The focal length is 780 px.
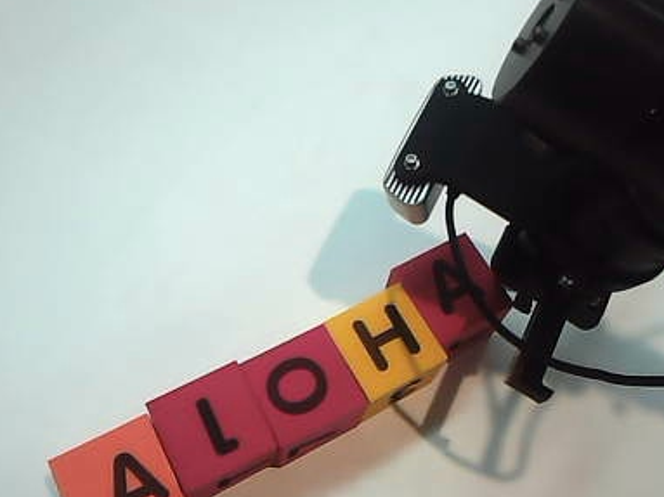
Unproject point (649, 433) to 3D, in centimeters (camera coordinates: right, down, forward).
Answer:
(18.7, 10.9, 46.2)

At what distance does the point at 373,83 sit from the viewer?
21.93 inches

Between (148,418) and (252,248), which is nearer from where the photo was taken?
(148,418)

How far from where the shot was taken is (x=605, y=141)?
26.9cm

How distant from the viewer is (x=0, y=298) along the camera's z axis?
467 mm

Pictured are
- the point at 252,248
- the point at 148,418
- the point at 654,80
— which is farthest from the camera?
the point at 252,248

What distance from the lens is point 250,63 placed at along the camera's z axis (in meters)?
0.556

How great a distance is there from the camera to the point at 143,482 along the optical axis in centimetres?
38.0

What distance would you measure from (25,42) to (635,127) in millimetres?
434

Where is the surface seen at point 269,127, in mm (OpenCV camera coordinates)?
(-42, -82, 534)

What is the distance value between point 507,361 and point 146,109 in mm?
288

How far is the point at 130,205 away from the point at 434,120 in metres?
0.222

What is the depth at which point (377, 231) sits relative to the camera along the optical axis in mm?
506

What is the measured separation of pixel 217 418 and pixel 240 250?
12.8cm

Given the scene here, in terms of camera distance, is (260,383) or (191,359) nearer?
(260,383)

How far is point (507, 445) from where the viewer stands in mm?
452

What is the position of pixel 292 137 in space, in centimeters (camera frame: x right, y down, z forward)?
(-2.7, -7.5, 53.2)

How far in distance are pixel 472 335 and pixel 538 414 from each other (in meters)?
0.072

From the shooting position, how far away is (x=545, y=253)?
36.1 centimetres

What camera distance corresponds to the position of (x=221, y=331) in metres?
0.469

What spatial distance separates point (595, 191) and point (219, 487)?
0.237 meters

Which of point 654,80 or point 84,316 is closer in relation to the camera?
point 654,80

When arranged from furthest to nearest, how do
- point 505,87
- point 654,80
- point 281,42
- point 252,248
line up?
point 281,42
point 252,248
point 505,87
point 654,80
